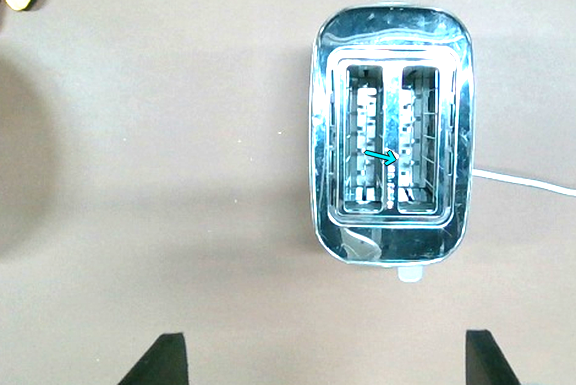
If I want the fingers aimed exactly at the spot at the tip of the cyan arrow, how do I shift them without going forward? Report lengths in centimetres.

5 right, 3 up

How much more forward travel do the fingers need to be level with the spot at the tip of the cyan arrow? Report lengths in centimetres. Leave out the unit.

29

